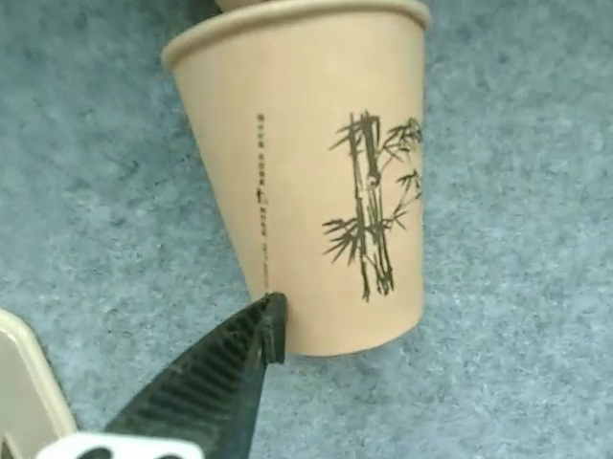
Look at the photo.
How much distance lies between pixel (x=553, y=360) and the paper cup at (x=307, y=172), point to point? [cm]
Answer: It comes to 13.8 cm.
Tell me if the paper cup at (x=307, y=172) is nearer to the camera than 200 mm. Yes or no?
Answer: Yes.
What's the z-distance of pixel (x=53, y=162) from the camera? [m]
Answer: Estimated at 0.168 m.
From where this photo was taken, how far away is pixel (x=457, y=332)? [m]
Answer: Looks like 0.177 m.
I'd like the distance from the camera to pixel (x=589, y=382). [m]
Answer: Roughly 0.180 m.
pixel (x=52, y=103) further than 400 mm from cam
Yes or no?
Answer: No.
